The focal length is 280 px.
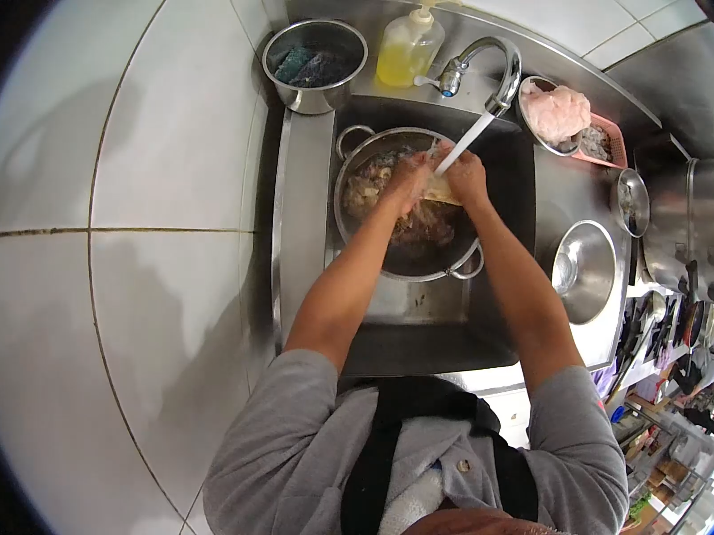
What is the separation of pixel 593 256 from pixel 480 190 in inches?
13.60

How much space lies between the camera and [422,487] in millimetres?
145

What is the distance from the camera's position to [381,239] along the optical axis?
405 mm

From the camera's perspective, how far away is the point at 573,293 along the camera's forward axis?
0.441 metres

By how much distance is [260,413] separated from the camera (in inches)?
8.28

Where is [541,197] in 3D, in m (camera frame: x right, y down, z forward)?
(0.378, -0.148, 0.462)

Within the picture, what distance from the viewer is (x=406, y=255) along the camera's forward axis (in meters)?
0.682

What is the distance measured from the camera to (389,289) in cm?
77.9

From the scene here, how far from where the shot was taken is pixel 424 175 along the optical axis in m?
0.422

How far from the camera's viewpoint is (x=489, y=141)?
620 millimetres

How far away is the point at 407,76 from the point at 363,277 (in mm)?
368

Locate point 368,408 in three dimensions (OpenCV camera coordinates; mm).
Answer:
(9, 152, 267)

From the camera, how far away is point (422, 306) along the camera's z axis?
0.776m

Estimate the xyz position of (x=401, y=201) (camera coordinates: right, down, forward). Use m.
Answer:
(0.070, -0.104, 0.421)
